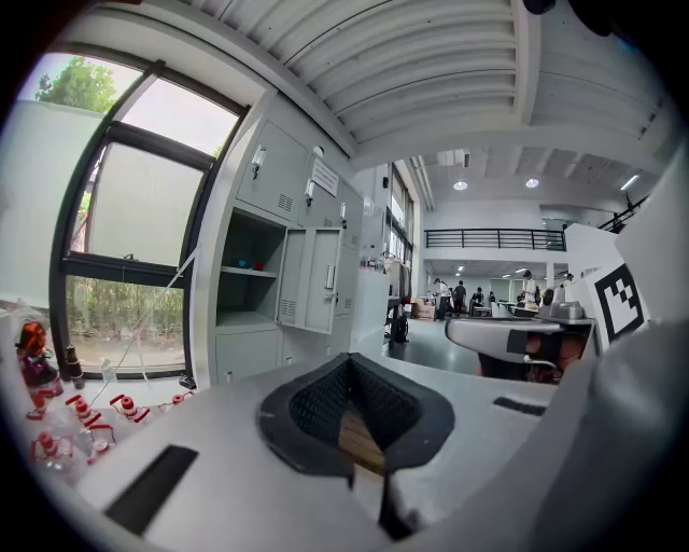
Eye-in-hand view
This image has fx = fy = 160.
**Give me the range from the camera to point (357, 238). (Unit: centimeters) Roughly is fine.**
The camera is separated from point (357, 238) by 118 cm.

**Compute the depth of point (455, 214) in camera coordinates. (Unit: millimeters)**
Along the camera's viewing axis, point (455, 214) is 5556 mm out.

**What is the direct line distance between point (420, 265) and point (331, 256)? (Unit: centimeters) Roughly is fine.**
distance from point (420, 265) to point (331, 256) is roughly 592 cm

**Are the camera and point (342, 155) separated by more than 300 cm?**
no

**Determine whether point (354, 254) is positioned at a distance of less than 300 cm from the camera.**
yes

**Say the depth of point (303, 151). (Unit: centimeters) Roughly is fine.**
The depth of point (303, 151) is 70 cm.

